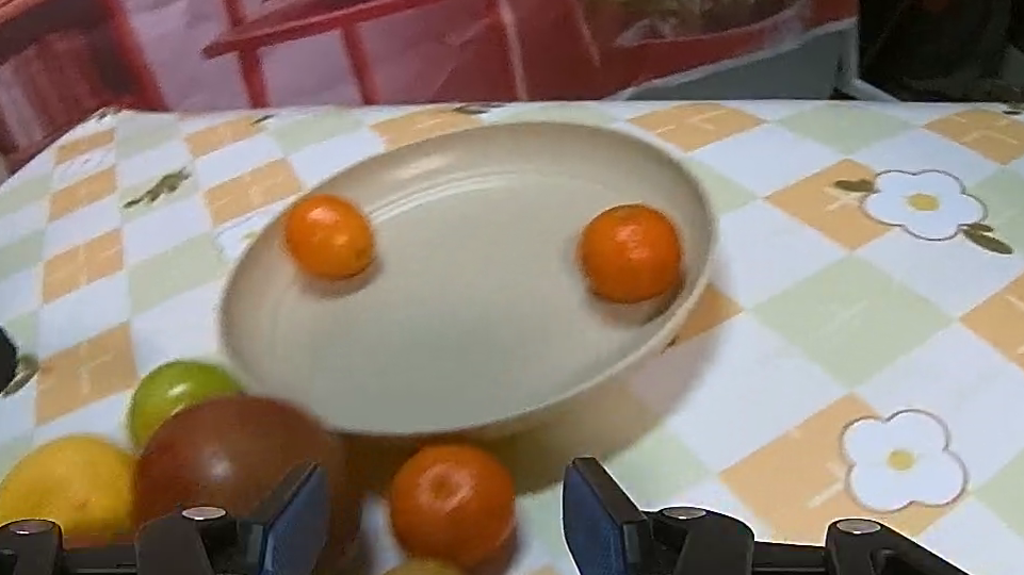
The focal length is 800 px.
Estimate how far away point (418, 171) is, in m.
0.38
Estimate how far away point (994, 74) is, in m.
1.01
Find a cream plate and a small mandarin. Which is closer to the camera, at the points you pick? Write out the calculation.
Cream plate: pixel (472, 327), depth ≈ 30.0 cm
Small mandarin: pixel (632, 250), depth ≈ 27.2 cm
Comparison: 27.2 < 30.0
Closer: small mandarin
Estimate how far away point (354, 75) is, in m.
0.93
